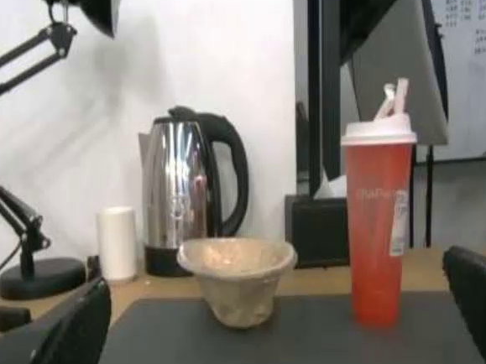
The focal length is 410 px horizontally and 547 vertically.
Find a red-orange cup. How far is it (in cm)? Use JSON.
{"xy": [376, 146], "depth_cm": 46.1}
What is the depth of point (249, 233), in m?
0.890
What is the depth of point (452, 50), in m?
2.715
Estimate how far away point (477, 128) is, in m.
2.793
